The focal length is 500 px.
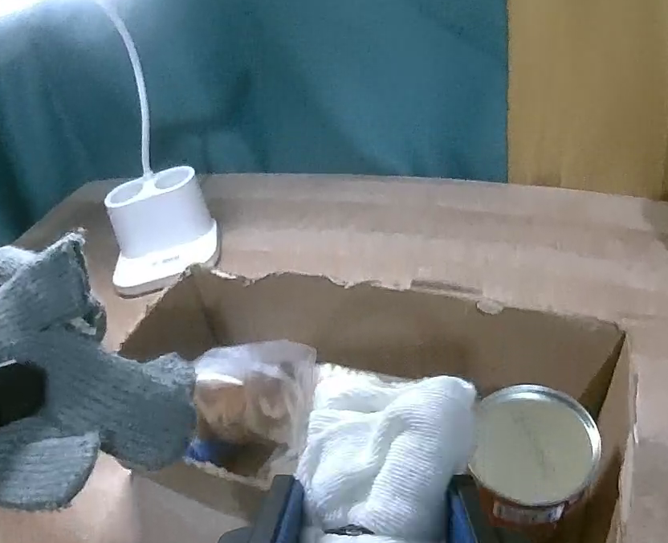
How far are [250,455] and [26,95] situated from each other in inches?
25.26

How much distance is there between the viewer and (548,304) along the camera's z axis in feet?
1.077

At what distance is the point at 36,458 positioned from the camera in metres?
0.128

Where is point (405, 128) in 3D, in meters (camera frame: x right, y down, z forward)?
(0.071, -0.151, 0.496)

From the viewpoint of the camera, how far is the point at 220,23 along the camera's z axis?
475mm

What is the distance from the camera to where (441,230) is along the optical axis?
0.431 metres

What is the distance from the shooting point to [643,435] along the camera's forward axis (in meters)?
0.224

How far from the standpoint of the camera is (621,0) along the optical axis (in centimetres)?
31.9

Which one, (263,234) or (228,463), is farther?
(263,234)

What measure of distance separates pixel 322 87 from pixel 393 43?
9.1cm

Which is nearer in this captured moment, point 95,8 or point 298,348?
point 298,348

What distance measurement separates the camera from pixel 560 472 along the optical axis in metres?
0.154

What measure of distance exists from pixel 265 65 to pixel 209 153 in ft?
0.504

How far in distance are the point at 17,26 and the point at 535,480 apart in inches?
29.98

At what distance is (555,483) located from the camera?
15.1 cm

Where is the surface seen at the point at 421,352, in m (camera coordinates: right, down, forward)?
(0.047, 0.043, 0.261)

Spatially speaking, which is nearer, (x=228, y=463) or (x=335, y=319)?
(x=228, y=463)

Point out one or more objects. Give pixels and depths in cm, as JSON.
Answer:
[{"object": "red tin can", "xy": [531, 459], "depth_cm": 16.1}, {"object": "lit white desk lamp", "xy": [162, 234], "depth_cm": 44.2}, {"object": "rolled white cloth", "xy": [379, 516], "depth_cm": 9.9}, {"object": "box", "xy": [403, 315], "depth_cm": 25.5}]
